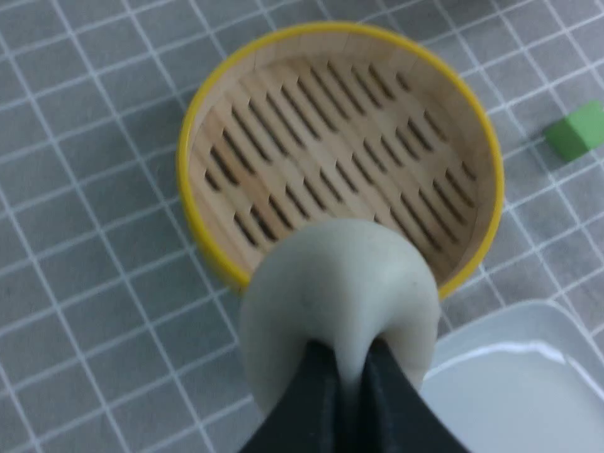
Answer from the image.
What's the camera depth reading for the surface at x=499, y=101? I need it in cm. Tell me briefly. Looks like 45.8 centimetres.
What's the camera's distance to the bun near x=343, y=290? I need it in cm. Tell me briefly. I'd say 10.2 centimetres.
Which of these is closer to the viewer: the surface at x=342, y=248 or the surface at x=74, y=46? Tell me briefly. The surface at x=342, y=248.
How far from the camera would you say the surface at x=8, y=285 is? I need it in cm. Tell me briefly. 38.5 centimetres from the camera.
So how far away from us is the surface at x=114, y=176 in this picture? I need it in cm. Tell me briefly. Around 41.0 centimetres.
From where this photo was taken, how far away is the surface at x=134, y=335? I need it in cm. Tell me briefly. I'd estimate 38.8 centimetres.
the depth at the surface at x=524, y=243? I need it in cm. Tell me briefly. It's about 42.5 centimetres away.
